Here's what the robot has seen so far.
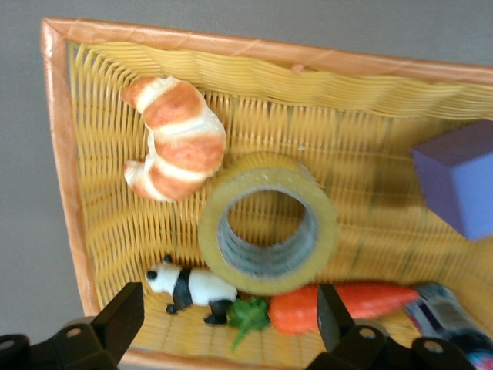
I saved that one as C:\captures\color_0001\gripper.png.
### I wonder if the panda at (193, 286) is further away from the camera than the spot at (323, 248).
yes

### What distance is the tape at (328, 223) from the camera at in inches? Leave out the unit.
9.0

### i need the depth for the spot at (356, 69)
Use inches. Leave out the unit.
7.2

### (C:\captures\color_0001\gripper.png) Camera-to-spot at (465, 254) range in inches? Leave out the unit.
11.2

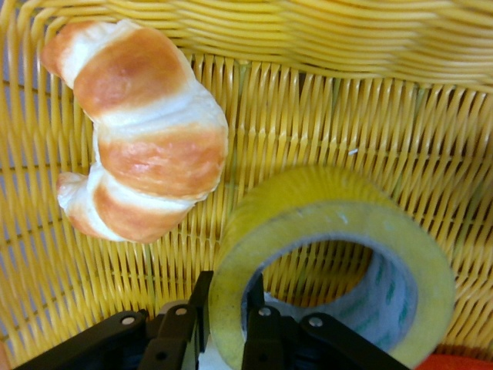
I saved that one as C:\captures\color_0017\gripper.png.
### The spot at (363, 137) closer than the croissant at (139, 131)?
no

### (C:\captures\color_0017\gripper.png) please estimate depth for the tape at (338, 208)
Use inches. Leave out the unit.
4.4

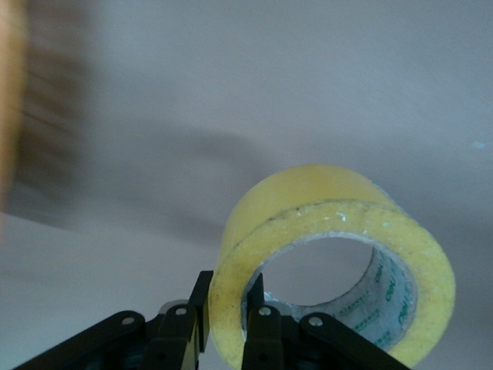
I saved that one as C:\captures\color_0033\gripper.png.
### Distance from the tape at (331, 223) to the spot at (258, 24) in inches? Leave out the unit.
8.4

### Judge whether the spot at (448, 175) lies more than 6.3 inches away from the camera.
yes

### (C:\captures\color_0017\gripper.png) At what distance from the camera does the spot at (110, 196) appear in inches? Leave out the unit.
4.9

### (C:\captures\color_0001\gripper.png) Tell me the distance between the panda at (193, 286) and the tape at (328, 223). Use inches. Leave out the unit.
5.6

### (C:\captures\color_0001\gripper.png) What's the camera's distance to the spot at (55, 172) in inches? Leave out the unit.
10.9

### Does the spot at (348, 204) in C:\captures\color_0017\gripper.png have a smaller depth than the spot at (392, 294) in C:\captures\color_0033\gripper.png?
yes

